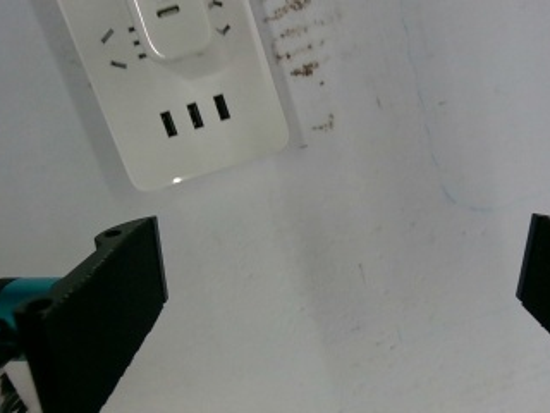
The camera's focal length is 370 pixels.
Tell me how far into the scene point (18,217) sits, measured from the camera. About 23.1 centimeters
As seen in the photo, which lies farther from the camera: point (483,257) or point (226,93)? Point (483,257)
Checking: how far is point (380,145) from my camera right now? About 22.3 centimeters
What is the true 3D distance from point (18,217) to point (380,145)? About 22.1 centimeters
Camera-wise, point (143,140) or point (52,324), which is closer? Point (52,324)
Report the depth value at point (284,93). About 21.7 centimeters
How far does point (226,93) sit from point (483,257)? About 19.2 centimeters
